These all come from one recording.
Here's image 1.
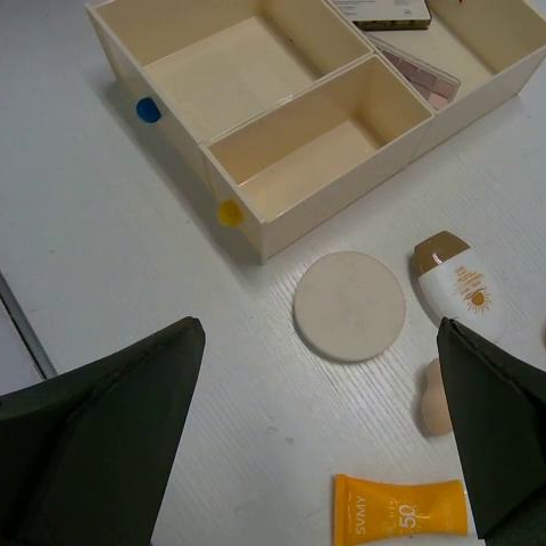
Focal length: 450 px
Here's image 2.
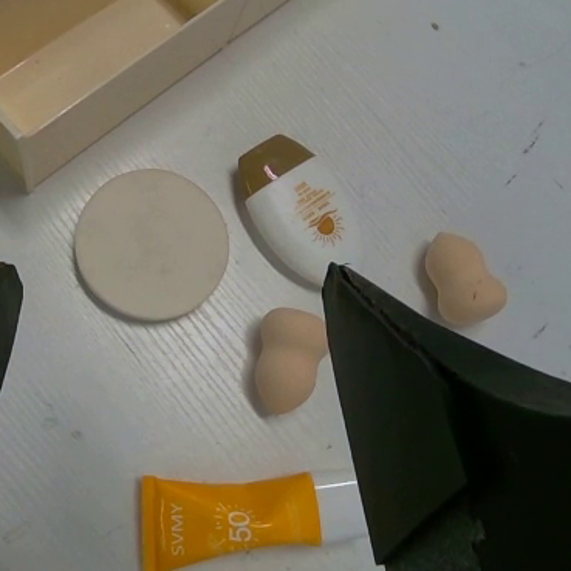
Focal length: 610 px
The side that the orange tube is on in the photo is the left.
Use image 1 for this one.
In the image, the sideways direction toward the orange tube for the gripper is right.
